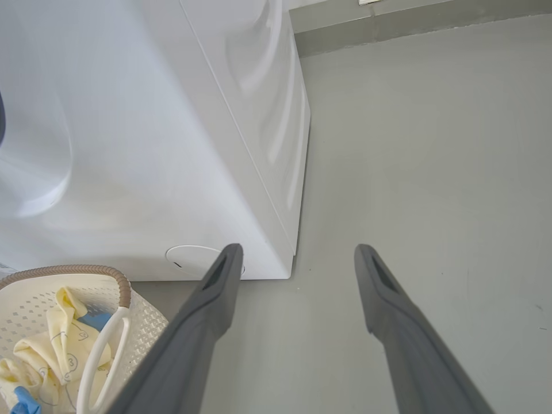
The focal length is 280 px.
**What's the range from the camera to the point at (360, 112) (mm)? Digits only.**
586

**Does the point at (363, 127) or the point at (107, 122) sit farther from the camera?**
point at (363, 127)

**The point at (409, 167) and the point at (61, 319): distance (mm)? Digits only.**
566

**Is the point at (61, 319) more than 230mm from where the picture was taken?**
yes

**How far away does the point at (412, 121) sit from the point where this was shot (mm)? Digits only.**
530

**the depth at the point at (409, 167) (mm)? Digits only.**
467

